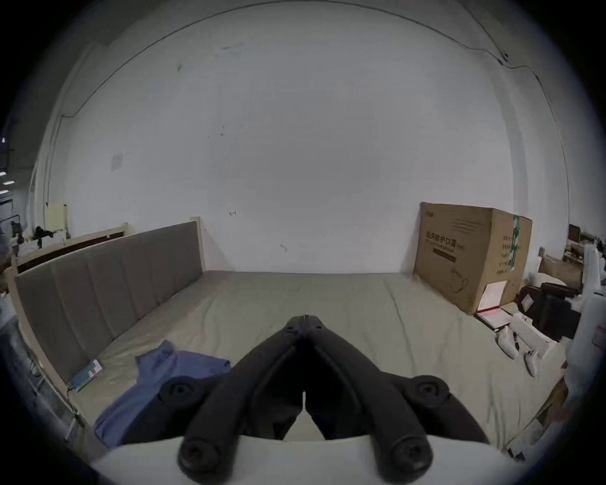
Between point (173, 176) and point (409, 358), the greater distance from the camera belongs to point (173, 176).
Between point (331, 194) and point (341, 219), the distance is 16.4 cm.
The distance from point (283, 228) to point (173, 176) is 92.1 cm.
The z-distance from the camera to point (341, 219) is 107.1 cm.
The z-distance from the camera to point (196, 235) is 104.5 cm.
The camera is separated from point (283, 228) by 109.4 cm.
